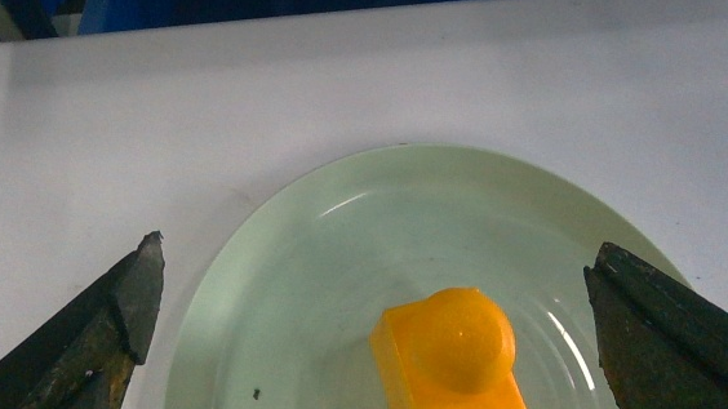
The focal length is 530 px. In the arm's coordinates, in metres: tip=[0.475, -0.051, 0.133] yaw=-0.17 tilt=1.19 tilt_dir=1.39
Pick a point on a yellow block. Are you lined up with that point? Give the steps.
Yellow block: at (458, 367)
Going straight down, the gripper lands at: (352, 389)
Error right in the image ≈ 0.024 m
Error up in the image ≈ -0.007 m (measured in the arm's xy plane; from this camera angle, the point appears above the landing spot)
Image right, in the arm's axes = (cos(yaw), sin(yaw)) = (cos(-0.17), sin(-0.17)) = (0.986, -0.169)
Image up, in the arm's axes = (-sin(yaw), cos(yaw)) = (0.169, 0.986)
Move = error right * image right + error up * image up = 0.024 * (0.986, -0.169) + (-0.007) * (0.169, 0.986) = (0.022, -0.011) m
New position = tip + move = (0.475, -0.051) + (0.022, -0.011) = (0.497, -0.062) m
Length of the move = sqrt(0.022^2 + (-0.011)^2) = 0.025 m
Lined up (within 0.02 m)? 0.025 >= 0.02, so no
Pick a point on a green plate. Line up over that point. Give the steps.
Green plate: at (289, 284)
Going straight down, the gripper lands at: (352, 389)
Error right in the image ≈ -0.022 m
Error up in the image ≈ 0.035 m
Image right, in the arm's axes = (cos(yaw), sin(yaw)) = (cos(-0.17), sin(-0.17)) = (0.986, -0.169)
Image up, in the arm's axes = (-sin(yaw), cos(yaw)) = (0.169, 0.986)
Move = error right * image right + error up * image up = -0.022 * (0.986, -0.169) + 0.035 * (0.169, 0.986) = (-0.016, 0.038) m
New position = tip + move = (0.475, -0.051) + (-0.016, 0.038) = (0.459, -0.013) m
Length of the move = sqrt((-0.016)^2 + 0.038^2) = 0.041 m
Lined up before moving (within 0.02 m)? 0.041 >= 0.02, so no
